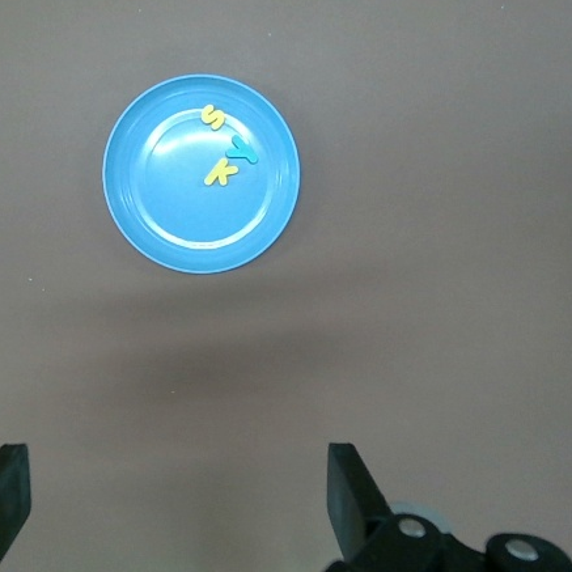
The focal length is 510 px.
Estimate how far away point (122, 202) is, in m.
0.521
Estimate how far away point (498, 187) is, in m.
0.528
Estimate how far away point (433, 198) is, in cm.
53.0
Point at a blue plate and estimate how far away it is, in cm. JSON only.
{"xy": [200, 160], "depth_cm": 52.1}
